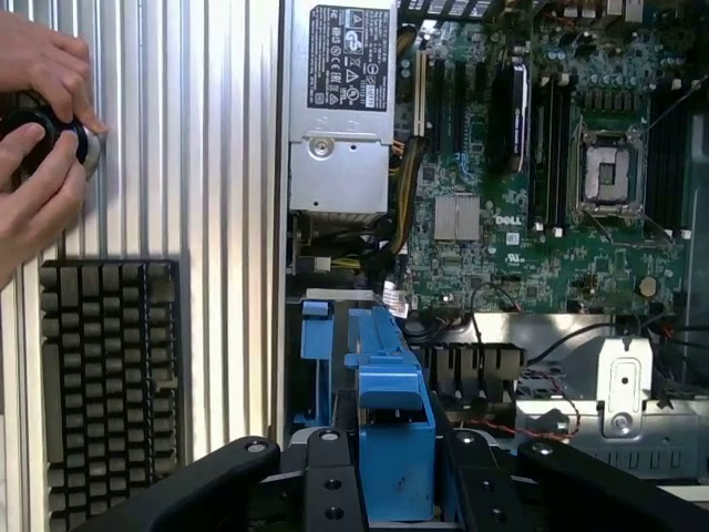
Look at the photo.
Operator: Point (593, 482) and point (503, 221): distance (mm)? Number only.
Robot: 376
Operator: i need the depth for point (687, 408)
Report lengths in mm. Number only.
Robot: 373
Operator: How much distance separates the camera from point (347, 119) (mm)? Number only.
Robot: 276
